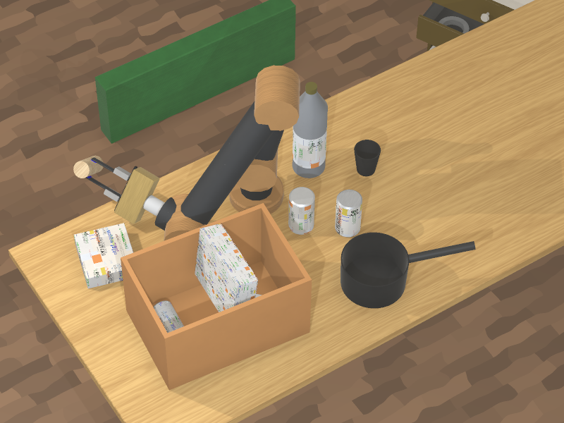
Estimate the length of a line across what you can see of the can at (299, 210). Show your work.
Physical size ≈ 6.5 cm
Edge pixels: (288, 210), (314, 211)
Apparent size = √((314 − 288)² + (211 − 210)²) = 26 px
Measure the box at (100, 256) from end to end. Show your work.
Physical size ≈ 13.3 cm
Edge pixels: (80, 261), (132, 249)
Apparent size = √((132 − 80)² + (261 − 249)²) = 53 px
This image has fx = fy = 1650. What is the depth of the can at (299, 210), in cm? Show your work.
Distance = focal length × physical size / apparent size = 1650 × 6.5 / 26 = 412.5 cm
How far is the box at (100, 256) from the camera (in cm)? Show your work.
Distance = focal length × physical size / apparent size = 1650 × 13.3 / 53 = 414.1 cm
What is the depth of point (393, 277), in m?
4.169
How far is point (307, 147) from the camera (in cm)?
427.9
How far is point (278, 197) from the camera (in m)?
4.289
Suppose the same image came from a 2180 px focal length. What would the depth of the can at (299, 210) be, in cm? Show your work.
Distance = focal length × physical size / apparent size = 2180 × 6.5 / 26 = 545.0 cm
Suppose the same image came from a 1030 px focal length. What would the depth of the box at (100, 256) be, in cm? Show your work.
Distance = focal length × physical size / apparent size = 1030 × 13.3 / 53 = 258.5 cm
